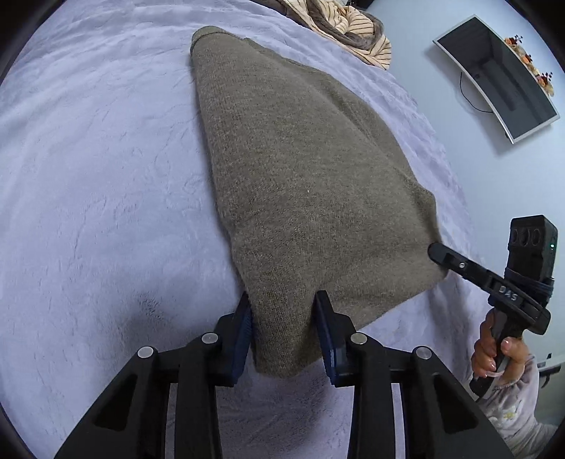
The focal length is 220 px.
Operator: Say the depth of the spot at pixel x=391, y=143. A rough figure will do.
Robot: 0.22 m
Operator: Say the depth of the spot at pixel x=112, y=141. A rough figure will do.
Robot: 0.10 m
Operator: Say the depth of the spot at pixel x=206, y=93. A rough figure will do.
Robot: 0.12 m
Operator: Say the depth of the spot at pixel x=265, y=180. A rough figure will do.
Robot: 0.11 m
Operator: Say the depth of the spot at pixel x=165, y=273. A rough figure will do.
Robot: 0.10 m
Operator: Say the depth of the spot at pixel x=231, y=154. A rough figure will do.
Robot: 0.11 m
